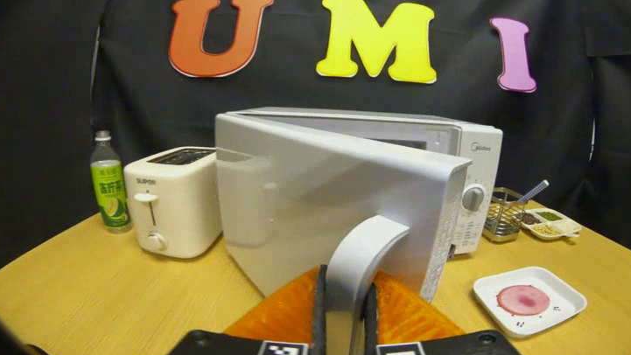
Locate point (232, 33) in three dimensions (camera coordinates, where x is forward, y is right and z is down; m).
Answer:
(0.668, -0.250, -0.448)

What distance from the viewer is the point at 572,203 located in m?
0.794

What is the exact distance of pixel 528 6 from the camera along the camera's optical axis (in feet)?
1.983

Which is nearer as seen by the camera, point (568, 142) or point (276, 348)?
point (276, 348)

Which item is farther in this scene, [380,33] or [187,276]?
[380,33]

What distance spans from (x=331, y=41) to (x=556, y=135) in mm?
889

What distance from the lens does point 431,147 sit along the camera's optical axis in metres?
0.372

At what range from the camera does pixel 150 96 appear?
70.1cm

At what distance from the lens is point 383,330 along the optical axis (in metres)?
0.086

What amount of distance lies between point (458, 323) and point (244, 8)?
920 mm

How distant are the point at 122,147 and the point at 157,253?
0.563 meters

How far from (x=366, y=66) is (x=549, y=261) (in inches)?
27.74

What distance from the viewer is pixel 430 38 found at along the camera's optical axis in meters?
0.683

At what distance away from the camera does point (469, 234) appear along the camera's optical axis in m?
0.414

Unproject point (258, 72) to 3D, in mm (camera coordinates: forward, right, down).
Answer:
(704, -163, -321)

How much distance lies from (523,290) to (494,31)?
0.869m

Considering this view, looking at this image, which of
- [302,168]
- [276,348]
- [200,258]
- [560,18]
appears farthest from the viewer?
[560,18]

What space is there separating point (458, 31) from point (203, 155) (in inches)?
32.09

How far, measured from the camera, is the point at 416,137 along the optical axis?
373 mm

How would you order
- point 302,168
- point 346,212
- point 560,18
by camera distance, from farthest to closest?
point 560,18 → point 302,168 → point 346,212

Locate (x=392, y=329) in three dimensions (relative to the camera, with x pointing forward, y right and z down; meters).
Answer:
(0.086, 0.026, 0.065)

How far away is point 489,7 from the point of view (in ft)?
2.082

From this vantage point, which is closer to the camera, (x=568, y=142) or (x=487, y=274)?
(x=487, y=274)
